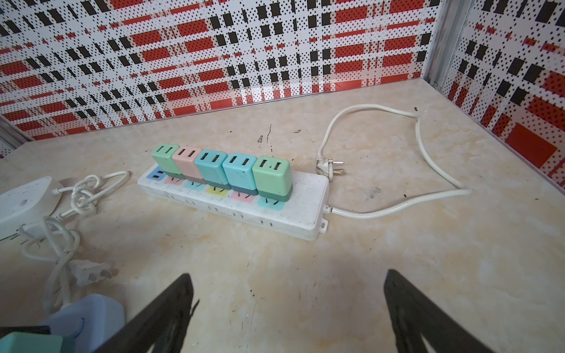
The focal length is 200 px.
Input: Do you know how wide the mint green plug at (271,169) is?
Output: About 4.6 centimetres, judging by the image.
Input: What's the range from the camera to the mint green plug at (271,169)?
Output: I'd estimate 22.1 centimetres.
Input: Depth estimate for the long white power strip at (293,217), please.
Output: It's 22.9 centimetres away.
